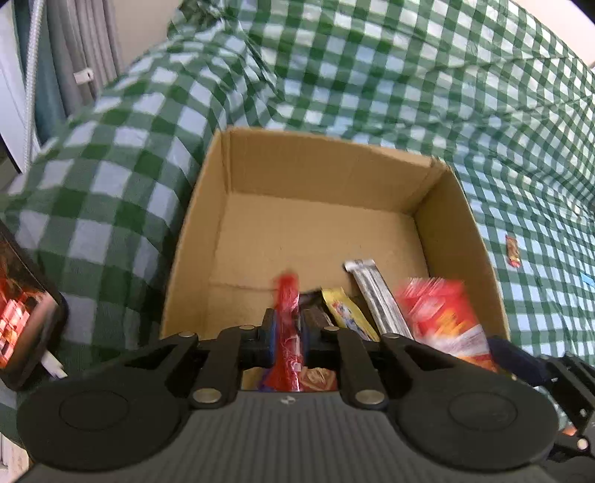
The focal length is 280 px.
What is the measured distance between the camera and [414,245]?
0.342 meters

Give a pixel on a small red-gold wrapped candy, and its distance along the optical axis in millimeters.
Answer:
(512,251), 394 millimeters

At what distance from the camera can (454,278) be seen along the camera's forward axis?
10.76 inches

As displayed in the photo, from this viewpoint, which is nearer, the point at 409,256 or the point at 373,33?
the point at 409,256

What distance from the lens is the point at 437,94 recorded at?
17.37 inches

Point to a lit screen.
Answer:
(22, 316)

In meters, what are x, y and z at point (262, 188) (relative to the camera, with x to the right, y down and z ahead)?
(-0.035, -0.076, 0.342)

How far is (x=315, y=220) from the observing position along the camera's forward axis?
345 millimetres

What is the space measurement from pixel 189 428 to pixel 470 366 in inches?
3.05

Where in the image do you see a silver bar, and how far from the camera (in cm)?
(376, 294), 27.8 cm

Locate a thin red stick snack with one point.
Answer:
(289, 320)

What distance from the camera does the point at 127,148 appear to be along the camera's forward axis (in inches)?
8.10

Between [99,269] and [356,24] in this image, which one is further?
[356,24]

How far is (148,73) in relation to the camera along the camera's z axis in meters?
0.260

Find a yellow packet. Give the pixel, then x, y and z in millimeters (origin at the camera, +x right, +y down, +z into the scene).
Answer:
(346, 312), at (55, 62, 260)

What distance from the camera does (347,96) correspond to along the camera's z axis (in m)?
0.488

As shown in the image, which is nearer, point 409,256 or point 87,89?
point 409,256

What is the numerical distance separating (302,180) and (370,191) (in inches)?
3.51

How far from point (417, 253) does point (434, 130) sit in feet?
1.077

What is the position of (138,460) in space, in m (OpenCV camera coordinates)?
(-0.028, 0.039, 0.034)

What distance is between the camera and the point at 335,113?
0.500 metres

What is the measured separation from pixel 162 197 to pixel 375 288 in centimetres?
22.9

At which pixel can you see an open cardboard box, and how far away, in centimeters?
(320, 178), 32.8 centimeters
